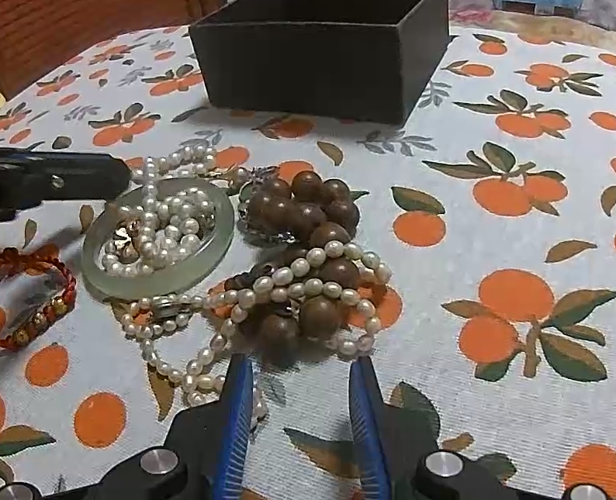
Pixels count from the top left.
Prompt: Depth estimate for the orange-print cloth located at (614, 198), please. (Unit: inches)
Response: 7.2

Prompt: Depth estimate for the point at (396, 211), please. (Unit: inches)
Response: 7.7

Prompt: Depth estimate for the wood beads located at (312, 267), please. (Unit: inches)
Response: 5.9

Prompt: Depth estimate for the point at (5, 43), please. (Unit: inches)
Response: 30.3

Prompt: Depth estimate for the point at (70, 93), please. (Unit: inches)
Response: 14.8

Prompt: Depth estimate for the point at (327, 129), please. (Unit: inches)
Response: 9.9

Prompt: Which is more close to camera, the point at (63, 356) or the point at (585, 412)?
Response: point at (585, 412)

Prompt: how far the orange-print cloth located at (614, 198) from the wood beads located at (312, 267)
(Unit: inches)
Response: 5.7

